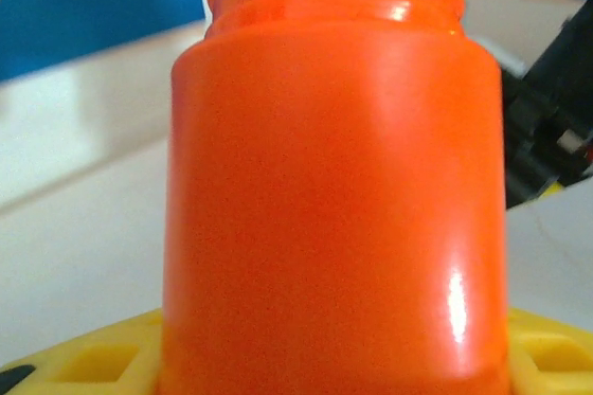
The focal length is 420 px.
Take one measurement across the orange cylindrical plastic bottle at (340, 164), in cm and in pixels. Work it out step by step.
Physical size ≈ 5.3 cm
Edges: (169, 164), (502, 164)
Apparent size = 502 − 169 = 333 px
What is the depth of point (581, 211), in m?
0.43
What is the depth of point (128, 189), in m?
0.48
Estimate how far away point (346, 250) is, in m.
0.05
